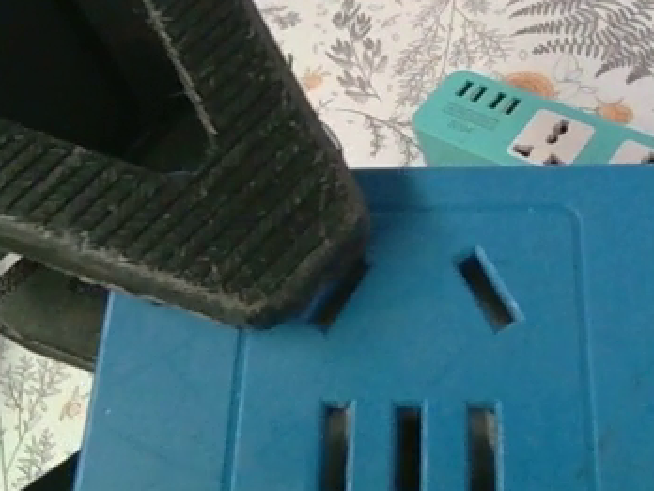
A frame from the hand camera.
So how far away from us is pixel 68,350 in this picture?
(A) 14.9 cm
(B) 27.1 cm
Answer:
(A)
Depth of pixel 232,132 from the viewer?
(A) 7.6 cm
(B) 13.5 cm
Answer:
(A)
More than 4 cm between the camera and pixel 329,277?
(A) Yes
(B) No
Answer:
(A)
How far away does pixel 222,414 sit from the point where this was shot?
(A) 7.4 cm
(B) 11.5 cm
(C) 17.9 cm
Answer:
(A)
